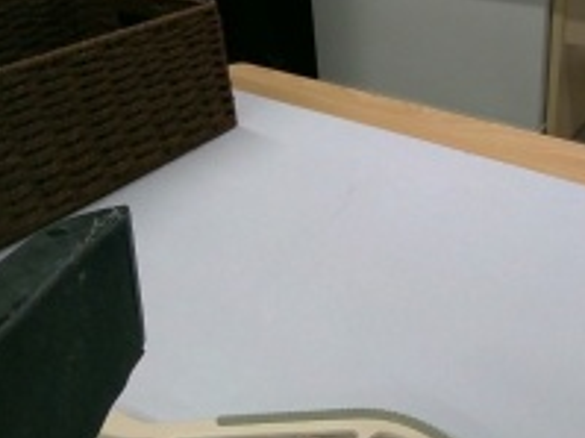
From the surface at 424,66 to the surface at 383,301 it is 1.440 meters.
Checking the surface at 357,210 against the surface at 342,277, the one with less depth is the surface at 342,277.
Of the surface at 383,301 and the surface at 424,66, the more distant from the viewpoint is the surface at 424,66.
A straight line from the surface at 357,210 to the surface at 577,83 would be 1.386 meters long.
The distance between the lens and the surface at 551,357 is 0.326 meters.
